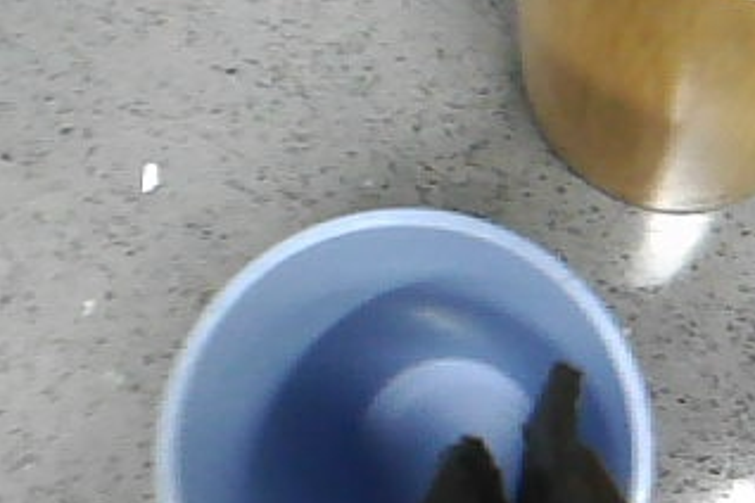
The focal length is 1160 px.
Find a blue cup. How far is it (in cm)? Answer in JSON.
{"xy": [390, 335], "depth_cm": 24.9}
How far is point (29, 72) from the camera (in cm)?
30.7
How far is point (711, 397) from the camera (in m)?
0.288
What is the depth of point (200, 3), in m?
0.309
